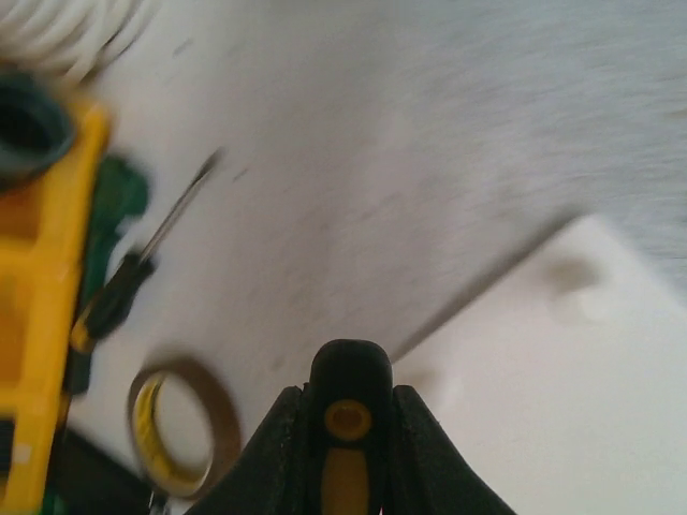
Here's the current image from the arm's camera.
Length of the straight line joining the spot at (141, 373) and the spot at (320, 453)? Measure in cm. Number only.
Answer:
27.1
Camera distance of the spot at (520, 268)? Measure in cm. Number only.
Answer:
18.7
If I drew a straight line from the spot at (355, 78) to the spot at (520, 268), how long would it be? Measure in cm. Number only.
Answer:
12.8
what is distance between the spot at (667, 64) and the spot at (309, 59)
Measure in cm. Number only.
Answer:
16.6
